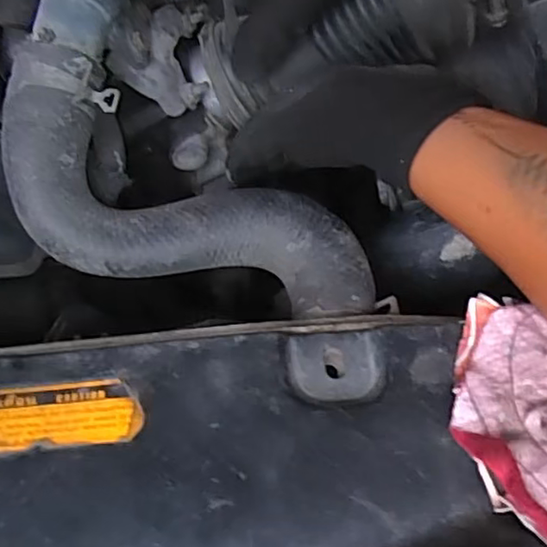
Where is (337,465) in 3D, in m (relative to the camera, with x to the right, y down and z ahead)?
(0.021, 0.064, 0.205)

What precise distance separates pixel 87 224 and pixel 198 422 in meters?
0.117

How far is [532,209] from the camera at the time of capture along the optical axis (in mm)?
226

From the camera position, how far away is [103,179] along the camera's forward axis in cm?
32.3

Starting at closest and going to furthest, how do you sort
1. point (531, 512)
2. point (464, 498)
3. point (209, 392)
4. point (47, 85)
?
1. point (531, 512)
2. point (464, 498)
3. point (209, 392)
4. point (47, 85)

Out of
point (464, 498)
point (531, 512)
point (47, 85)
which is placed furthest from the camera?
point (47, 85)

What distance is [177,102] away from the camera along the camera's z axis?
1.113 feet

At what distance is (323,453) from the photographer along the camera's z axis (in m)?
0.207

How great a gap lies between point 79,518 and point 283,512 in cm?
6.4

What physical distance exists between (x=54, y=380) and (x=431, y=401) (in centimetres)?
13.8

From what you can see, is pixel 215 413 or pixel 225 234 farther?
pixel 225 234

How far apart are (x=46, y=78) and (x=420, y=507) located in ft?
0.780

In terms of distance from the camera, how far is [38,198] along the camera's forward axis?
0.907 feet

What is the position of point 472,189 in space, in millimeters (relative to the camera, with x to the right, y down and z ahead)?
(81, -34, 248)

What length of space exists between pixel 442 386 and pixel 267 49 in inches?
7.48

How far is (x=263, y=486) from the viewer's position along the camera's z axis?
0.200 m

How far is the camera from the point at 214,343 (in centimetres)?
23.4

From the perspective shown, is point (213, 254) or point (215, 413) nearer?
point (215, 413)

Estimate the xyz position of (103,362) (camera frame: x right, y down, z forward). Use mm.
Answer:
(-64, 34, 231)

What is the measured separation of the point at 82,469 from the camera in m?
0.204

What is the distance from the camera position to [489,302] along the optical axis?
24.1 cm

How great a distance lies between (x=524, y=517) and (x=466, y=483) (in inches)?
0.96
